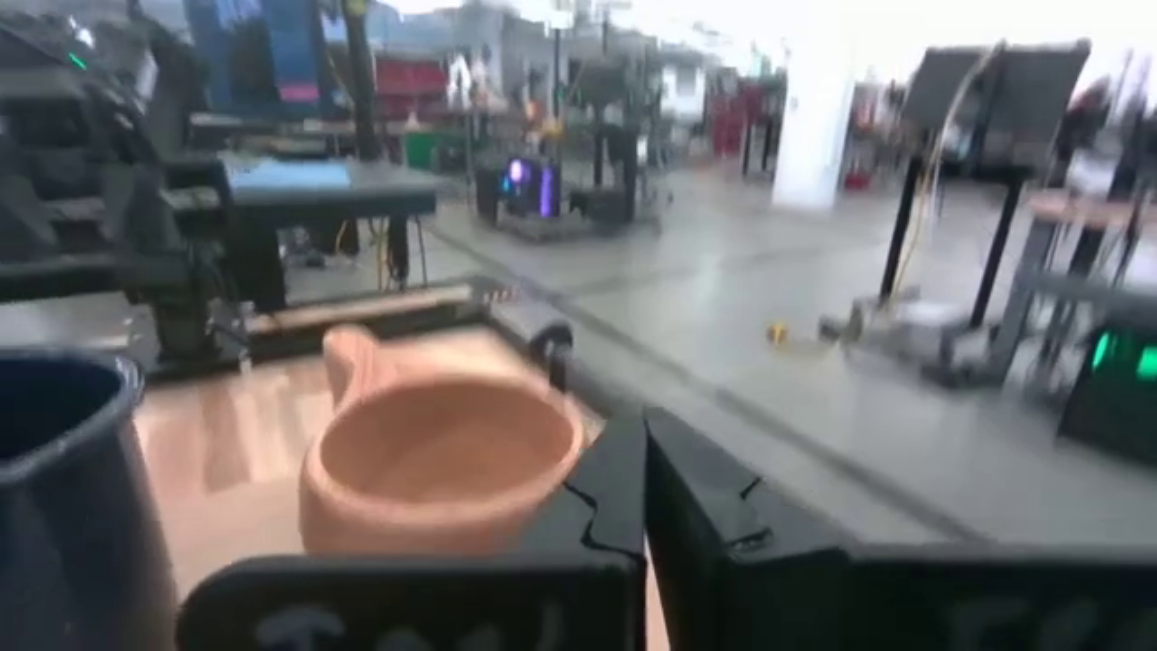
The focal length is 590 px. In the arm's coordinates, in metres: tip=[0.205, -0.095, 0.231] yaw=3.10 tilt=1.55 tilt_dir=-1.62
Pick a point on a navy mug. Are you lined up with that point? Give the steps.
Navy mug: pixel (85, 575)
Where the gripper would land if it went straight down: below the image
Gap right in the image ≈ -0.132 m
Gap up in the image ≈ 0.019 m
Image right, in the arm's axes = (cos(yaw), sin(yaw)) = (cos(3.10), sin(3.10)) = (-0.999, 0.042)
Image up, in the arm's axes = (-sin(yaw), cos(yaw)) = (-0.042, -0.999)
Move = gap right × image right + gap up × image up = -0.132 × (-0.999, 0.042) + 0.019 × (-0.042, -0.999) = (0.131, -0.025) m
New position = tip + move = (0.205, -0.095) + (0.131, -0.025) = (0.336, -0.120) m
Length of the move = √(0.131² + (-0.025)²) = 0.133 m
Lined up (within 0.02 m)? 0.133 ≥ 0.02, so no
